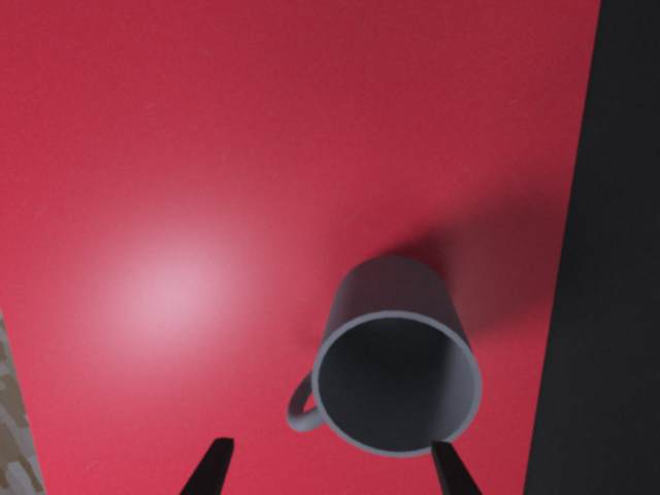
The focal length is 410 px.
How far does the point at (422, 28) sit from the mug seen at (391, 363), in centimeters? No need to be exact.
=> 21cm
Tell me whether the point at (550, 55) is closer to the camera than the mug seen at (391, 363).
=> Yes
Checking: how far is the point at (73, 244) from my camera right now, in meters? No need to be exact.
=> 0.29m
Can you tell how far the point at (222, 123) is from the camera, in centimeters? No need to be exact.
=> 25cm
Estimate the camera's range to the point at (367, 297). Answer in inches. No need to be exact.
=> 8in
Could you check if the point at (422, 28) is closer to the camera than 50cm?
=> Yes
